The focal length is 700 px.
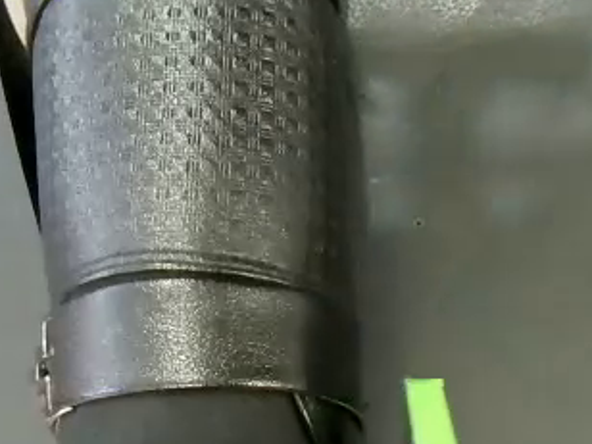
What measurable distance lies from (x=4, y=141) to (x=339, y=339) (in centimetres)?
14.0

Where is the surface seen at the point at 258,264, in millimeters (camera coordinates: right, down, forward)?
(-7, 7, 121)

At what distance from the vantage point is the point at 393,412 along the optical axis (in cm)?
21.9

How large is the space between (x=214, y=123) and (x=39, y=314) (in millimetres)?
137

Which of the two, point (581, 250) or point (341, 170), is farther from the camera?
point (581, 250)

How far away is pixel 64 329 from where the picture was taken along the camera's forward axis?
0.406 feet

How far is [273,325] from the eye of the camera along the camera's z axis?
0.119m

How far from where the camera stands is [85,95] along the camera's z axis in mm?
127

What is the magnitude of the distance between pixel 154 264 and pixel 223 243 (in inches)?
0.49

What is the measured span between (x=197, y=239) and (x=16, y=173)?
12.0cm

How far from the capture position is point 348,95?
139 mm

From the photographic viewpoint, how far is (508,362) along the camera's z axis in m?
0.207

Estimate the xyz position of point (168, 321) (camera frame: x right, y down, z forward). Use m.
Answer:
(-0.022, 0.017, 0.116)

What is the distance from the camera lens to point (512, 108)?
186mm

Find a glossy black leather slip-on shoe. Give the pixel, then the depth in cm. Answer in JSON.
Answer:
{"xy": [195, 129], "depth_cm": 12.2}

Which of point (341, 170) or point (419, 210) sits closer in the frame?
point (341, 170)

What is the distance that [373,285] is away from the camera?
20.8 centimetres
